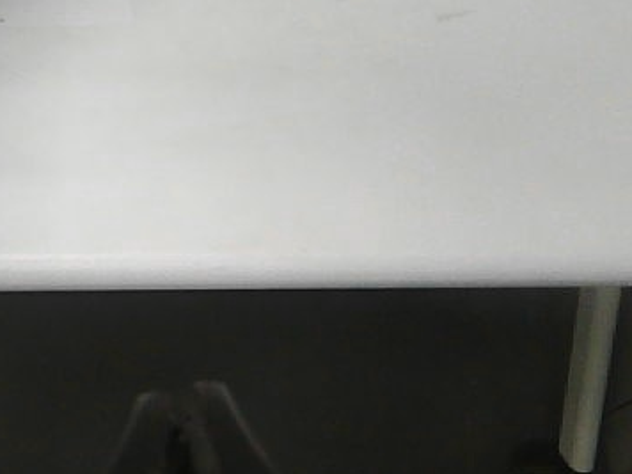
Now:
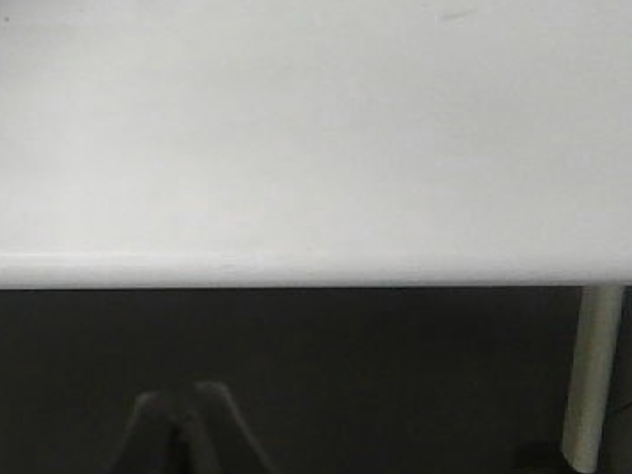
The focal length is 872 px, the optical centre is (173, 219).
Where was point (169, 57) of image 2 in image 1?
[165, 58]
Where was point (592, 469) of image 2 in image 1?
[589, 468]
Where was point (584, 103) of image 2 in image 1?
[581, 104]
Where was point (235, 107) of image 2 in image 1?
[231, 108]
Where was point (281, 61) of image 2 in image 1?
[277, 62]
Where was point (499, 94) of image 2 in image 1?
[496, 95]
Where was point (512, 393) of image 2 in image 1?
[509, 392]
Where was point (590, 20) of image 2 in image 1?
[586, 20]
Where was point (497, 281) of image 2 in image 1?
[494, 282]
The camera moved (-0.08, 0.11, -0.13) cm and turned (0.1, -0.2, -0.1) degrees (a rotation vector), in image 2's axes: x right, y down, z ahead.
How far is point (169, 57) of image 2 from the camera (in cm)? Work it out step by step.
Same point in image 1: (165, 58)
Lens distortion: small
Without the rotation = (165, 58) rotated by (-0.1, 0.2, 0.1) degrees = (168, 60)
Shift in y = 60 - 57 = 3 px, too small to triangulate
Depth: about 40.0 cm
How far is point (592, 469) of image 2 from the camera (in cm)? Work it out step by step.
Same point in image 1: (589, 468)
Lens distortion: small
Without the rotation = (589, 468) rotated by (-0.1, 0.2, 0.1) degrees = (593, 471)
Shift in y = 471 - 469 = 2 px, too small to triangulate
Depth: about 98.3 cm
